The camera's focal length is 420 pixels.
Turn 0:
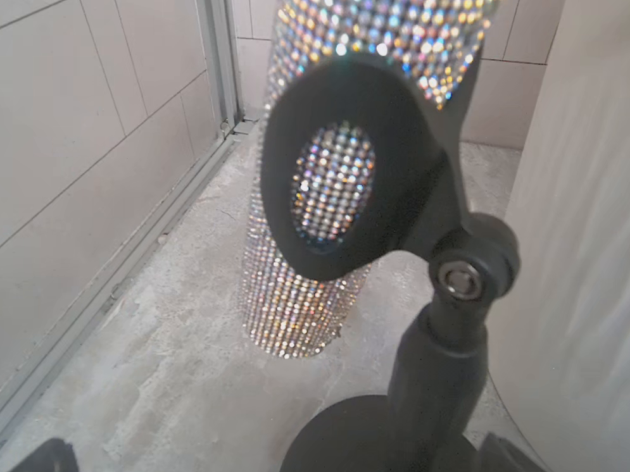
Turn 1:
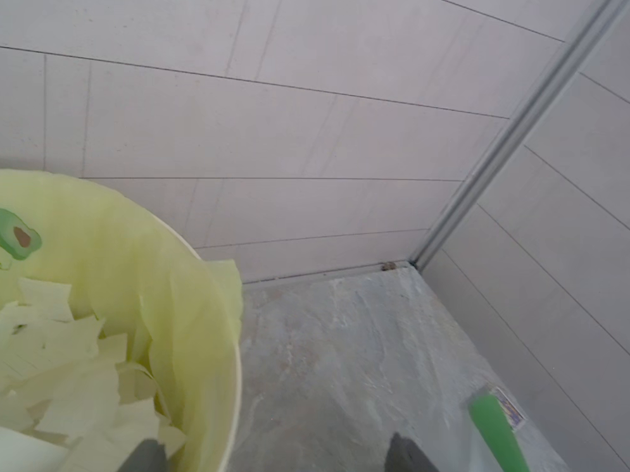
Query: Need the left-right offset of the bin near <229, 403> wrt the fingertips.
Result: left 28 millimeters
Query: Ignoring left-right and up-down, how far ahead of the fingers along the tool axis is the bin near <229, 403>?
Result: 104 millimeters
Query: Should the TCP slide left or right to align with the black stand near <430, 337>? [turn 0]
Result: right
